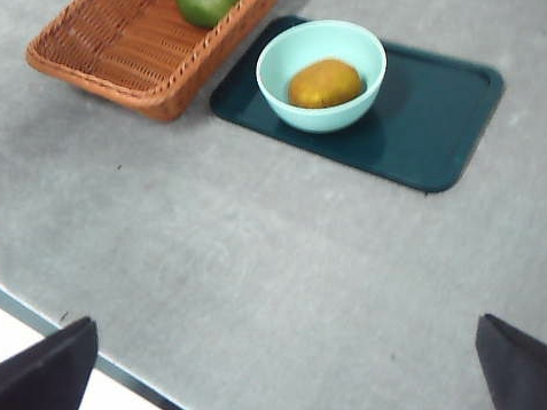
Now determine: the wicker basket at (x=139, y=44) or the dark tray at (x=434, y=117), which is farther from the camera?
The wicker basket.
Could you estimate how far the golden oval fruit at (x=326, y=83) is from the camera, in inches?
18.7in.
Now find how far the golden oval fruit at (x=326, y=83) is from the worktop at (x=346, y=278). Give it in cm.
18.1cm.
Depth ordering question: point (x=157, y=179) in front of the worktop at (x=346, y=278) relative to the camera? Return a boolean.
False
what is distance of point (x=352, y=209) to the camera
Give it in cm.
45.8cm.
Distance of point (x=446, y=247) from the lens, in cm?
42.4cm.
